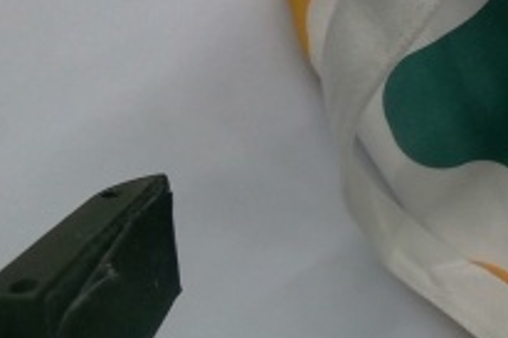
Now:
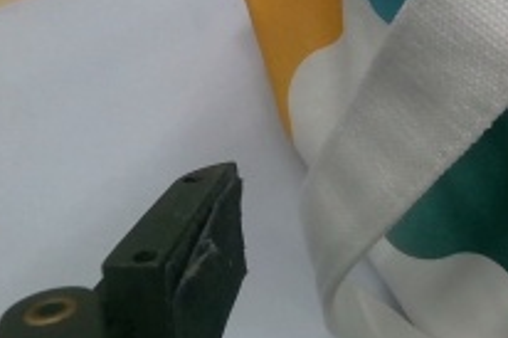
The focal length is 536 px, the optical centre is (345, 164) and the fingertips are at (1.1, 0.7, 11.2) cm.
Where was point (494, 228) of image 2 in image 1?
out of view
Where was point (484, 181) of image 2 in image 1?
[498, 83]
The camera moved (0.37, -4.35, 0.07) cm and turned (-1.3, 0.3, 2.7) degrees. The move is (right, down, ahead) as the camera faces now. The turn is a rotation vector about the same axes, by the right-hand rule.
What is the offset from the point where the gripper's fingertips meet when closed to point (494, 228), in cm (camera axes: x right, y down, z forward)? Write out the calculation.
Same point in image 1: out of view, so can't triangulate
Estimated depth ≈ 19.8 cm
Right of the camera = (x - centre x) * depth / focal length = (494 - 345) * 19.8 / 536 = 5.5 cm
Down from the camera = (y - centre y) * depth / focal length = (228 - 164) * 19.8 / 536 = 2.4 cm
Offset = (right, down, depth) - fingertips = (5.5, 2.4, 19.8) - (1.1, 0.7, 11.2) = (4.4, 1.7, 8.6) cm
Between the fingers? no
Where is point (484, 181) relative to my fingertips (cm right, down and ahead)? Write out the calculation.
Same point in image 1: (498, 83)
Lens distortion: small
Without the rotation = (498, 83) rotated by (1.3, -0.3, -2.7) degrees = (491, 64)
Shift in y = 64 - 181 = -117 px
Pixels from centre = 64 - 164 = -100 px
Depth = (focal length * move down - pixels from centre * move ahead) / shift = (536 * (-4.35) - (-100) * 0.07) / (-117) = (-2331.6 - (-7)) / (-117) = -2324.6 / (-117) = 19.9 cm
Right of the camera = (x - centre x) * depth / focal length = (484 - 345) * 19.9 / 536 = 5.2 cm
Down from the camera = (y - centre y) * depth / focal length = (181 - 164) * 19.9 / 536 = 0.6 cm
Offset = (right, down, depth) - fingertips = (5.2, 0.6, 19.9) - (1.1, 0.7, 11.2) = (4.1, -0.1, 8.7) cm
Between the fingers? no
